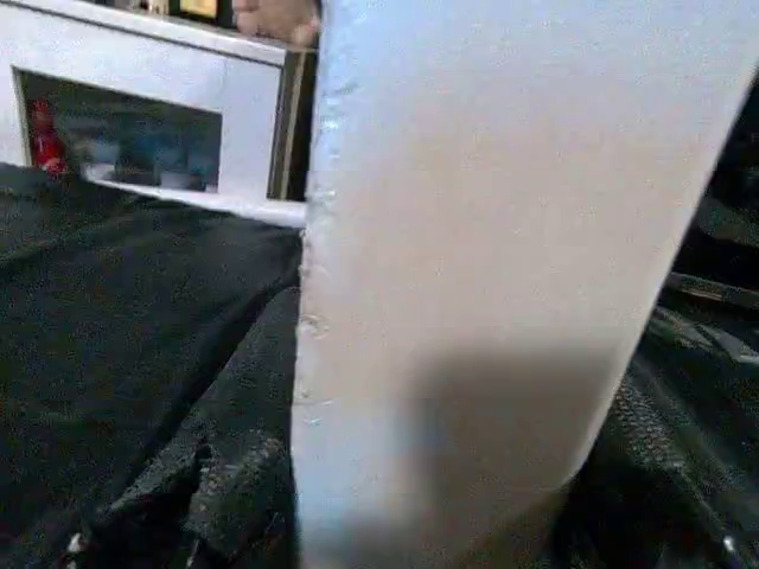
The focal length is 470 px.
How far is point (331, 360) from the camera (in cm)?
6.0
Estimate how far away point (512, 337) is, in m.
0.058
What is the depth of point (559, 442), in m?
0.064
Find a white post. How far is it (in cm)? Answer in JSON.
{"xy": [515, 153], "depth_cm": 4.9}
